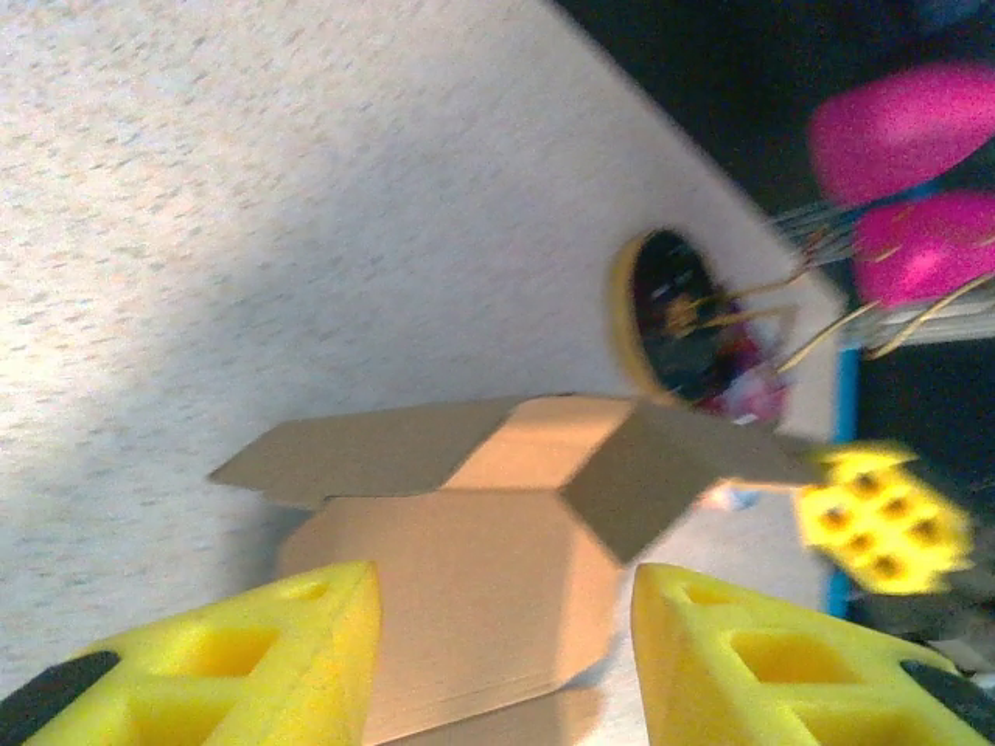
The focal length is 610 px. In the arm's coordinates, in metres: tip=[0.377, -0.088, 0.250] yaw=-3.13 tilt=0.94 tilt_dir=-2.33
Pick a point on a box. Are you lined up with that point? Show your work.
Box: pixel (499, 513)
Where the gripper would land if lowered vertically: (140, 503)
Error right in the picture ~ 0.204 m
Error up in the picture ~ -0.013 m
Picture right, in the arm's axes = (cos(yaw), sin(yaw)) = (cos(-3.13), sin(-3.13)) = (-1.000, -0.012)
Picture up, in the arm's axes = (-sin(yaw), cos(yaw)) = (0.012, -1.000)
Move = error right * picture right + error up * picture up = 0.204 * (-1.000, -0.012) + (-0.013) * (0.012, -1.000) = (-0.204, 0.011) m
New position = tip + move = (0.377, -0.088) + (-0.204, 0.011) = (0.173, -0.077) m
Distance to move = sqrt((-0.204)**2 + 0.011**2) = 0.204 m
Lined up (within 0.02 m)? 0.204 >= 0.02, so no
